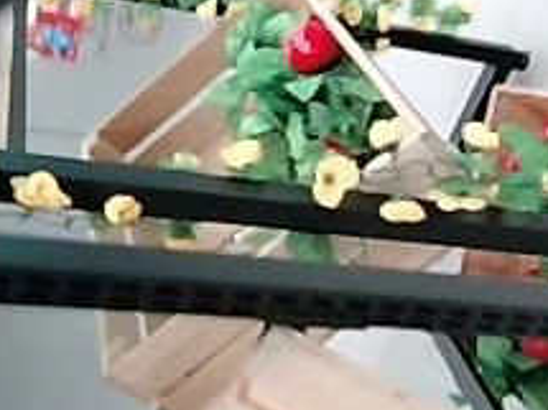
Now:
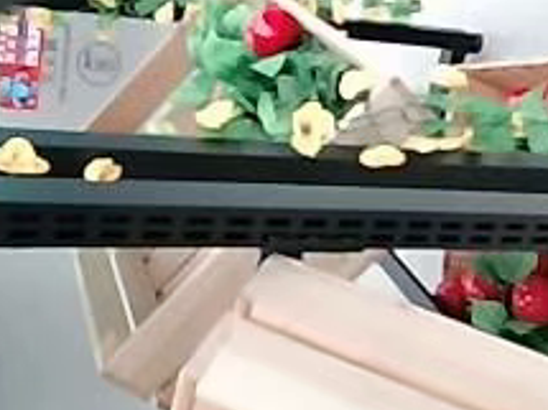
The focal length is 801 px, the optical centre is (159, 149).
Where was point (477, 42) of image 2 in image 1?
[524, 60]
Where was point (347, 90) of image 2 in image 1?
[376, 138]
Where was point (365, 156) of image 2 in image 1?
[386, 209]
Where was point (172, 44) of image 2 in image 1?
[209, 41]
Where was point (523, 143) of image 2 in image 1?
out of view
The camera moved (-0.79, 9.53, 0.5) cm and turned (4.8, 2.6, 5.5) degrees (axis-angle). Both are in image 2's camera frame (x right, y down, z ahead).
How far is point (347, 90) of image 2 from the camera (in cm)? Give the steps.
Same point in image 1: (376, 138)
Lens distortion: small
Corrected for the turn = (376, 138) rotated by (-4.8, -2.6, -5.5) degrees = (339, 186)
Shift in y = 186 − 90 = 96 px
Pixels from centre = 186 − 149 = 37 px
Depth = (focal length × move down − pixels from centre × move ahead) / shift = (801 × 9.53 − 37 × 0.5) / 96 = (7633.53 − 18.5) / 96 = 7615.03 / 96 = 79.3 cm
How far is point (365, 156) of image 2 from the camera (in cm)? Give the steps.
Same point in image 1: (386, 209)
Lens distortion: small
Corrected for the turn = (386, 209) rotated by (-4.8, -2.6, -5.5) degrees = (357, 256)
Shift in y = 256 − 156 = 100 px
Pixels from centre = 256 − 149 = 107 px
Depth = (focal length × move down − pixels from centre × move ahead) / shift = (801 × 9.53 − 107 × 0.5) / 100 = (7633.53 − 53.5) / 100 = 7580.03 / 100 = 75.8 cm
